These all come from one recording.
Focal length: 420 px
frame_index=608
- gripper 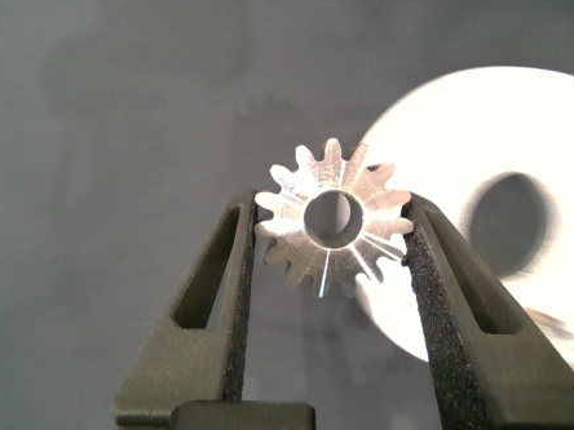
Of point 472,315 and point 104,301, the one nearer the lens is point 472,315.
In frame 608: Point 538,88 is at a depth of one hundred seventy-eight millimetres.
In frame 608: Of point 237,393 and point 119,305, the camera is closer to point 237,393.
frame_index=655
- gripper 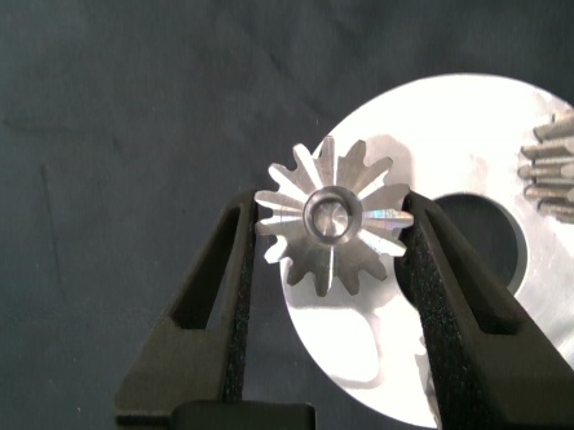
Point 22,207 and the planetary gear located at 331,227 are one hundred thirty-four millimetres apart.
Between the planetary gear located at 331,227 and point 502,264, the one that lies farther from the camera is point 502,264.
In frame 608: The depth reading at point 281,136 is one hundred eighty-seven millimetres.
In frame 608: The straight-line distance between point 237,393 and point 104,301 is one hundred thirty-five millimetres.
